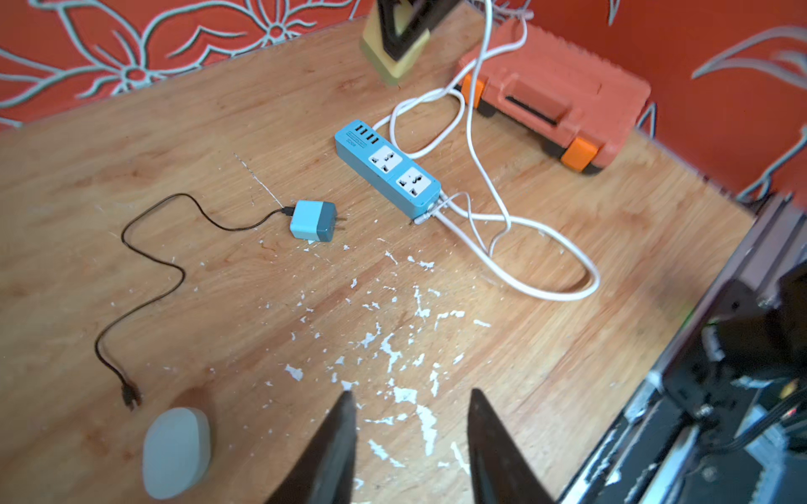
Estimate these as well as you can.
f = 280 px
object width the charger near x=312, y=219 = 0.049 m.
estimated 3D distance, the light wood-grain table near x=218, y=130 to the pod near x=175, y=449 = 0.371 m.
the pod near x=175, y=449 vs the toolcase near x=555, y=87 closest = The pod.
farther from viewpoint the light wood-grain table near x=218, y=130 vs the charger near x=312, y=219 = The light wood-grain table.
distance the toolcase near x=555, y=87 to the charger near x=312, y=219 = 0.400 m.
